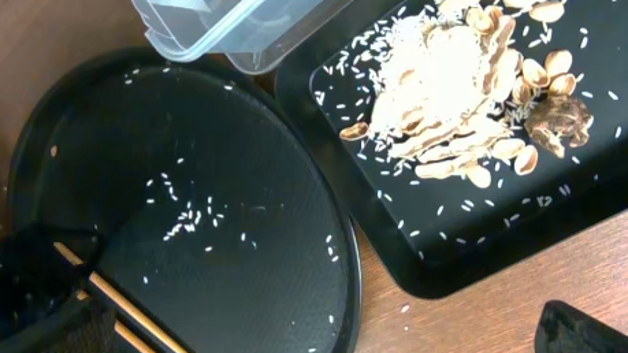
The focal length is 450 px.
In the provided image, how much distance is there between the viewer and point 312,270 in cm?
35.5

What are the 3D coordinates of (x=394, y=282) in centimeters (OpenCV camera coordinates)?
(5.6, 7.3, 30.9)

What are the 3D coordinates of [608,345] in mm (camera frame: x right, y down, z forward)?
(48, 28, 72)

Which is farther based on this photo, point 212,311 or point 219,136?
point 212,311

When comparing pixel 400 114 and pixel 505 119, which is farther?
pixel 400 114

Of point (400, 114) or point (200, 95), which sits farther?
point (200, 95)

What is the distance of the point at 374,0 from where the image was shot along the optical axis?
29.4 centimetres

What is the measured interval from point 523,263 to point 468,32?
15.9cm

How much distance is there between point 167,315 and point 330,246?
0.182 m

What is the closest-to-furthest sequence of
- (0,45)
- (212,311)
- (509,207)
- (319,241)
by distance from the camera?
1. (509,207)
2. (319,241)
3. (212,311)
4. (0,45)

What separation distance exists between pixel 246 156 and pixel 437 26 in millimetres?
172

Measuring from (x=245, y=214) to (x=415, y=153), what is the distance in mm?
147

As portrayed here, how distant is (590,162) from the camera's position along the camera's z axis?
27.1cm

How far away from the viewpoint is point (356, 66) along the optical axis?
0.312 metres

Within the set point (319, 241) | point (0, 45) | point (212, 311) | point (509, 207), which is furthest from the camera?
point (0, 45)

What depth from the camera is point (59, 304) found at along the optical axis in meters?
0.325

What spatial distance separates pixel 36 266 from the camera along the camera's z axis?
327 mm

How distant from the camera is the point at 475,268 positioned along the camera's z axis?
0.298 metres

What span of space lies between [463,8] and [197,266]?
0.296m

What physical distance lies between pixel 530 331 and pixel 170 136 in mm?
315

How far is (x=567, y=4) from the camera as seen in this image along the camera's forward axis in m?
0.259

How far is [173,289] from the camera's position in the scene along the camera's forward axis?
16.16 inches

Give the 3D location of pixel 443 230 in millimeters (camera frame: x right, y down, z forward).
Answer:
(92, 38, 313)
